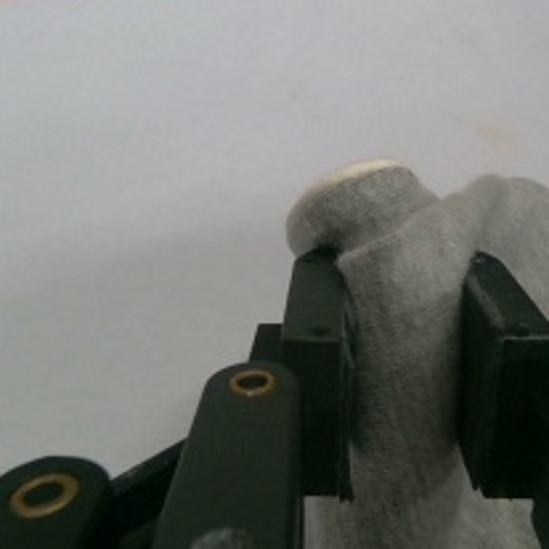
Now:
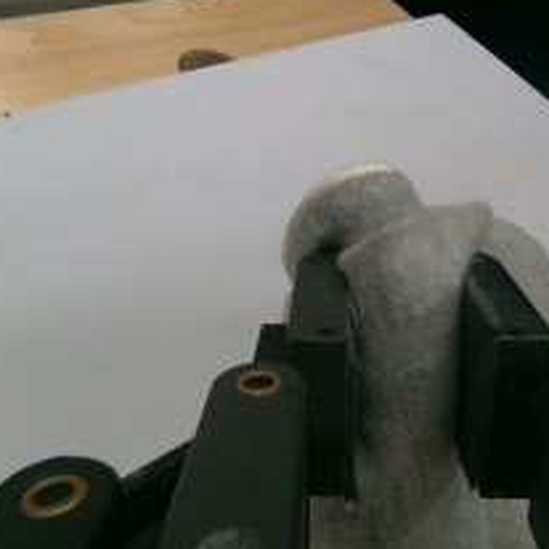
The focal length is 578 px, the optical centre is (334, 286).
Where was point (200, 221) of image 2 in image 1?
[290, 139]
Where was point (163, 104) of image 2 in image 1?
[250, 2]
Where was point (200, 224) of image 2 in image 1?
[290, 142]
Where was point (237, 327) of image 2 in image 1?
hidden
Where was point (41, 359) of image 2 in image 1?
[106, 280]
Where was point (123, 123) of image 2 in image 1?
[205, 18]
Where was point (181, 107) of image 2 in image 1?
[271, 8]
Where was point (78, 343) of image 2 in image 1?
[149, 265]
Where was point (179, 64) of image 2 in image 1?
out of view
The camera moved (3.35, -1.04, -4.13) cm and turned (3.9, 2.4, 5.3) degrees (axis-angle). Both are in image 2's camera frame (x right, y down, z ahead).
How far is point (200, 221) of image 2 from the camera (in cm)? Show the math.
Same point in image 1: (290, 139)
Lens distortion: small
With the camera's turn undone = (290, 139) rotated by (-3.9, -2.4, -5.3) degrees = (255, 185)
Shift in x = 255 - 200 = 55 px
Pixels from centre = 255 - 334 = -79 px
Depth = (focal length · move right - pixels from centre · move ahead) / shift = (578 · 3.35 - (-79) · (-4.13)) / 55 = (1936.3 - 326.27) / 55 = 1610.03 / 55 = 29.3 cm
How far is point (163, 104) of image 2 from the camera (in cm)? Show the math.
Same point in image 1: (250, 2)
Lens distortion: small
With the camera's turn undone = (250, 2) rotated by (-3.9, -2.4, -5.3) degrees = (204, 57)
Shift in y = 57 - 104 = -47 px
Pixels from centre = 57 - 286 = -229 px
Depth = (focal length · move down - pixels from centre · move ahead) / shift = (578 · (-1.04) - (-229) · (-4.13)) / (-47) = (-601.12 - 945.77) / (-47) = -1546.89 / (-47) = 32.9 cm
